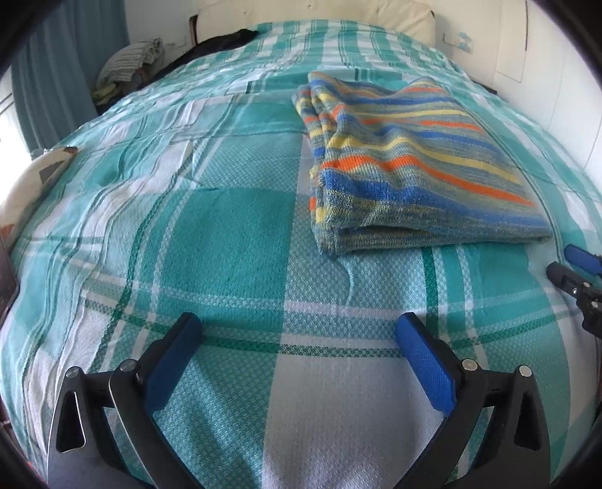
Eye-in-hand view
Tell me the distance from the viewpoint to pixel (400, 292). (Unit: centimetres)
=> Pixel (400, 292) sits about 9.0 cm away.
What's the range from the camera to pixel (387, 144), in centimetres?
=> 12.4 cm, roughly.
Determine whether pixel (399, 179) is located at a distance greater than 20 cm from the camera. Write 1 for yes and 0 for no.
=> 0
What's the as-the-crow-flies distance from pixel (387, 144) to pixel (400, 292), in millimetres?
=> Approximately 90 mm.
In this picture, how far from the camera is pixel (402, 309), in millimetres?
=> Estimated at 86 mm.
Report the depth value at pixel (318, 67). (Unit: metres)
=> Pixel (318, 67) sits about 0.423 m away.
